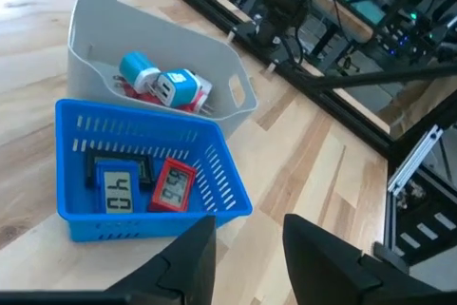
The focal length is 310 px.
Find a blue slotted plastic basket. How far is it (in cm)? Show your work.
Pixel: (100, 126)
Edge pixels: (57, 170), (235, 166)
Size in the image = √((235 - 57)² + (170 - 166)²) = 178 px
Actual size ≈ 15.2 cm
Distance = focal length · actual size / size in the image = 310 · 15.2 / 178 = 26.5 cm
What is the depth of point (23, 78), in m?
0.32
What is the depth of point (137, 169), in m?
0.28
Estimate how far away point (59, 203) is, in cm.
19.2
